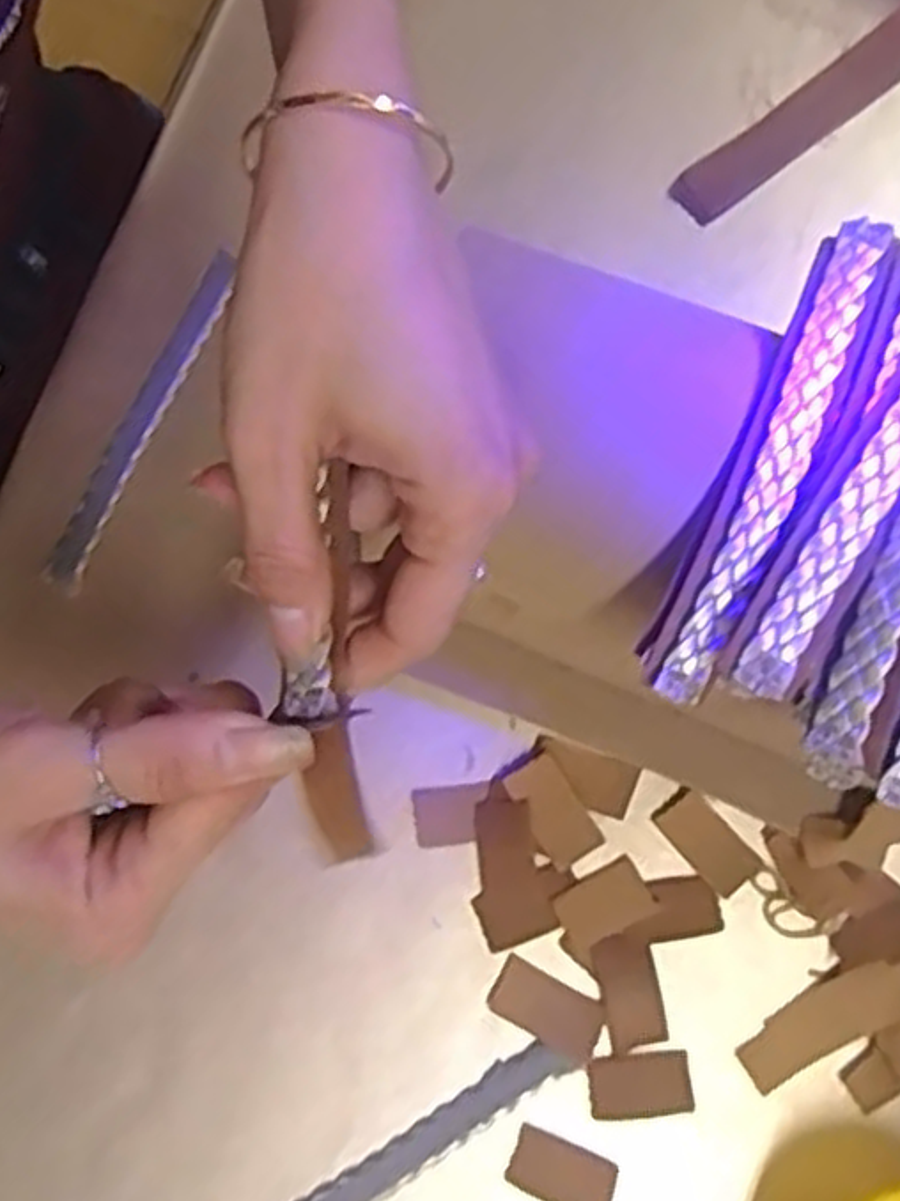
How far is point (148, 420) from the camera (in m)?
0.412
